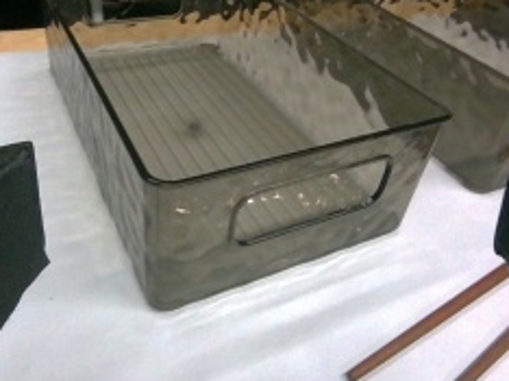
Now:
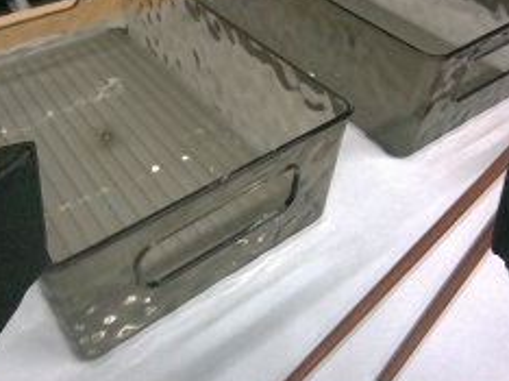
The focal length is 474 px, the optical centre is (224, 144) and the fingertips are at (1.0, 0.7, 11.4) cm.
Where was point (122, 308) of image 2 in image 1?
[207, 259]
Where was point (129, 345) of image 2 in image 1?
[201, 305]
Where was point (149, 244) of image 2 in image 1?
[248, 194]
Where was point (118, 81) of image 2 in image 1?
[208, 85]
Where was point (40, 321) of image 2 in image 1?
[117, 268]
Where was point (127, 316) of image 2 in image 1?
[207, 272]
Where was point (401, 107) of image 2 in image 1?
[486, 143]
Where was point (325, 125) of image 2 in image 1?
[422, 123]
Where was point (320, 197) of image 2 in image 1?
[399, 209]
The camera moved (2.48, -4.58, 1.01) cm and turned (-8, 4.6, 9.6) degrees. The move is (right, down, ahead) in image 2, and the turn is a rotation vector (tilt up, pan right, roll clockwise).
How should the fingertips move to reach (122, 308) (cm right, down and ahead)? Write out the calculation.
Match in image 1: (207, 259)
Lens distortion: small
Corrected for the turn = (207, 259) rotated by (8, -4.6, -9.6) degrees = (183, 196)
Shift in y = 196 − 308 = -112 px
Pixels from centre = 196 − 144 = 52 px
Depth = (focal length × move down − pixels from centre × move ahead) / shift = (474 × (-4.58) − 52 × 1.01) / (-112) = (-2170.92 − 52.52) / (-112) = -2223.44 / (-112) = 19.9 cm
Right of the camera = (x − centre x) × depth / focal length = (122 − 224) × 19.9 / 474 = -4.3 cm
Down from the camera = (y − centre y) × depth / focal length = (308 − 144) × 19.9 / 474 = 6.9 cm
Offset = (right, down, depth) − fingertips = (-4.3, 6.9, 19.9) − (1.0, 0.7, 11.4) = (-5.3, 6.2, 8.5) cm
Would closing now pinch that exact spot? no
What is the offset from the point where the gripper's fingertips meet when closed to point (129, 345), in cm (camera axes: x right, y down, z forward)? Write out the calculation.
Match in image 1: (201, 305)
Lens distortion: small
Corrected for the turn = (201, 305) rotated by (8, -4.6, -9.6) degrees = (185, 240)
Shift in y = 240 − 345 = -105 px
Pixels from centre = 240 − 144 = 96 px
Depth = (focal length × move down − pixels from centre × move ahead) / shift = (474 × (-4.58) − 96 × 1.01) / (-105) = (-2170.92 − 96.96) / (-105) = -2267.88 / (-105) = 21.6 cm
Right of the camera = (x − centre x) × depth / focal length = (129 − 224) × 21.6 / 474 = -4.3 cm
Down from the camera = (y − centre y) × depth / focal length = (345 − 144) × 21.6 / 474 = 9.2 cm
Offset = (right, down, depth) − fingertips = (-4.3, 9.2, 21.6) − (1.0, 0.7, 11.4) = (-5.3, 8.5, 10.2) cm
Would closing now pinch that exact spot? no
